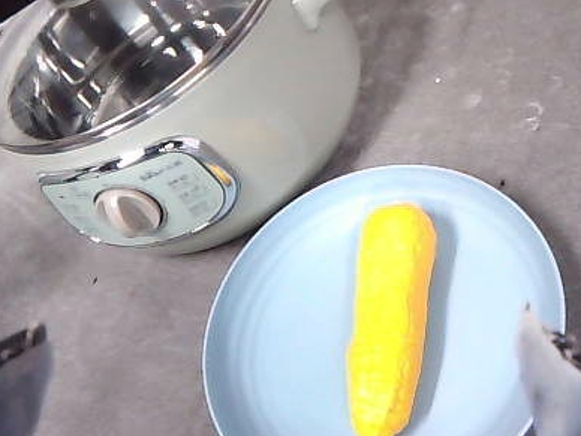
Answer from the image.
Between the light-blue plate seen at <280, 322> and the lid, which sits closer to the robot's fingertips?
Answer:
the light-blue plate
As pictured, is the corn to the right or the left of the gripper fingers?
Answer:
right
Where the corn is the reference, is the pot seen at <174, 93> right or left of it in the photo?
Answer:
left
i'm wondering: would 20 centimeters forward leave the fingertips short of the pot seen at <174, 93>? (Y/N)
Answer:
Y
To place the corn at the lid, would a person move it down or up in the picture?
Answer:
up
